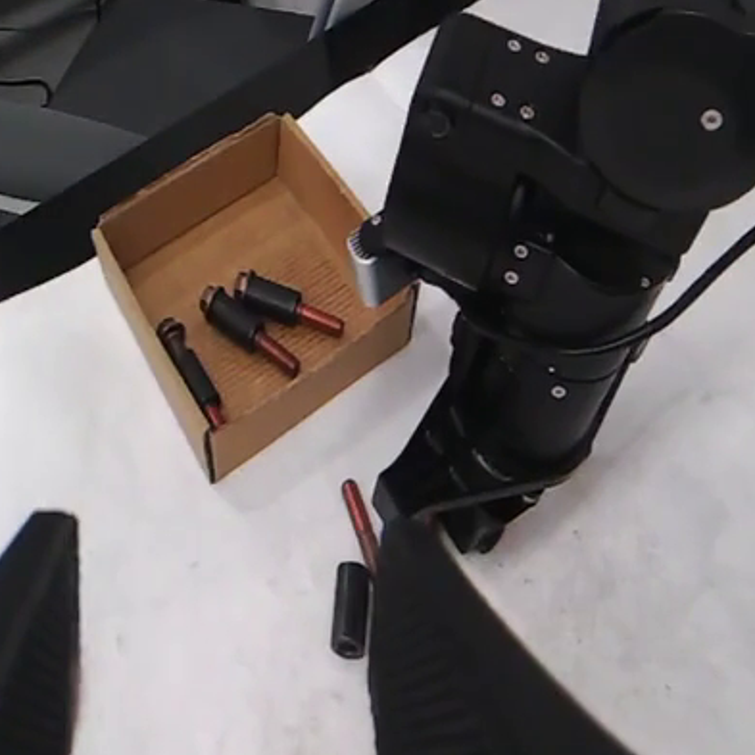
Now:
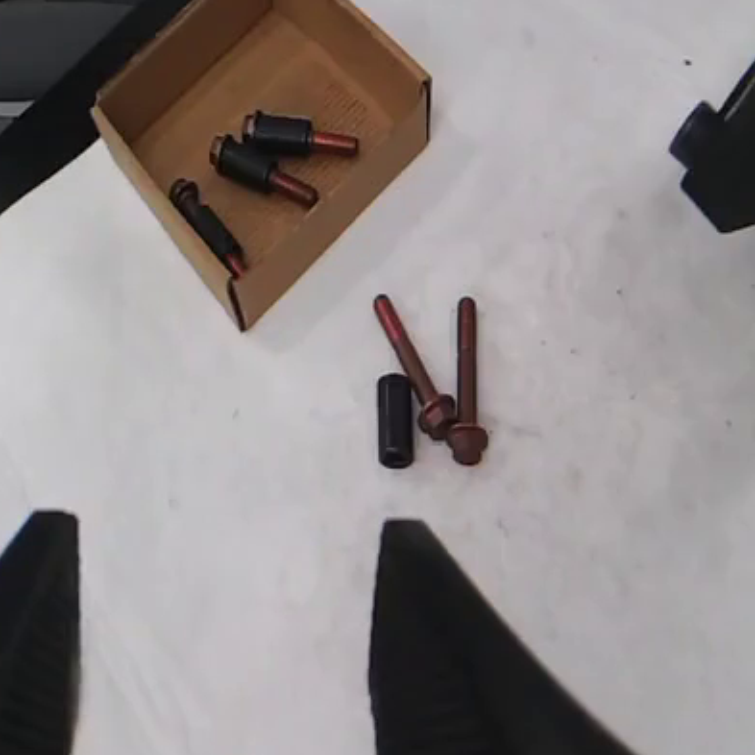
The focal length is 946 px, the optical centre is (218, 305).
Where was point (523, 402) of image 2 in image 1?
hidden
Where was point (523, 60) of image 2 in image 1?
hidden
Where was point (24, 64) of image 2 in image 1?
[32, 166]
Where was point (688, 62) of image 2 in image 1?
hidden
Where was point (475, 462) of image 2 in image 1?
hidden
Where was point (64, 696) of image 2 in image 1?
on the gripper
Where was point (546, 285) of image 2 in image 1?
hidden
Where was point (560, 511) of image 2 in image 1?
hidden
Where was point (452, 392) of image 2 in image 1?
hidden
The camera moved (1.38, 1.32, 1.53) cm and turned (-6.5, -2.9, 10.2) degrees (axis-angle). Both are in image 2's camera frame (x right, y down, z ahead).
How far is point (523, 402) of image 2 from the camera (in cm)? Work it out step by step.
In image 1: hidden, so can't triangulate
Depth ≈ 43.5 cm
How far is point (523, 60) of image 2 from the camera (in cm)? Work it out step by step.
In image 1: hidden, so can't triangulate
Depth ≈ 53.8 cm
